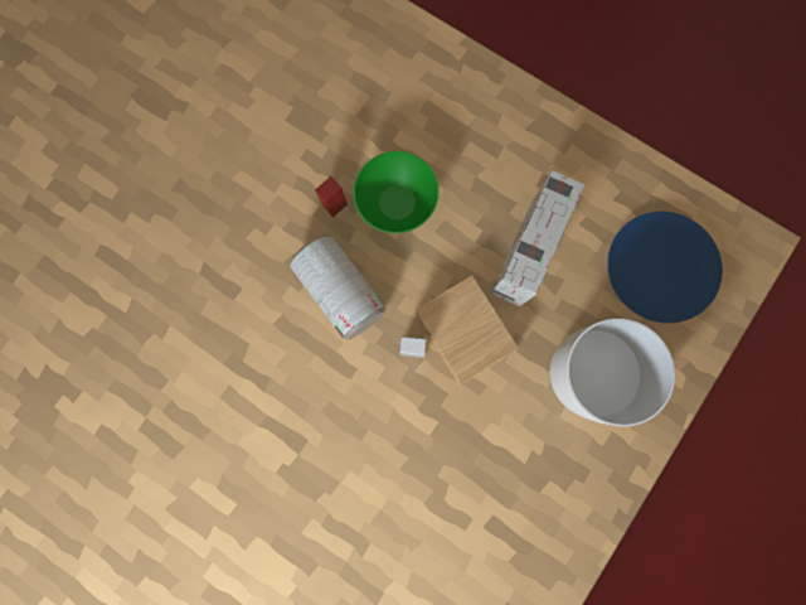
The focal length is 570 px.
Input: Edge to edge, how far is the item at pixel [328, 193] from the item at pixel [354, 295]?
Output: 0.034 m
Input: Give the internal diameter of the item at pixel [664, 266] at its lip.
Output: 0.142 m
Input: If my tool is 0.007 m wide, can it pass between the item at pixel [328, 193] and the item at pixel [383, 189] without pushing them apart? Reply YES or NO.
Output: YES
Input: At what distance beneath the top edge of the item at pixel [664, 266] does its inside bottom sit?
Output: 0.010 m
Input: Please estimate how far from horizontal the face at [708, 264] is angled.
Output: 23 deg
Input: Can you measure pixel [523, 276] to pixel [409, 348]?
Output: 0.154 m
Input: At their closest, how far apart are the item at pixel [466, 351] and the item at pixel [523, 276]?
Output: 0.013 m
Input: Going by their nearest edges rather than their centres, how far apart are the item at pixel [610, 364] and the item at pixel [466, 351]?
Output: 0.047 m
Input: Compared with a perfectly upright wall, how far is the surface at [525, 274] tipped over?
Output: 90 deg
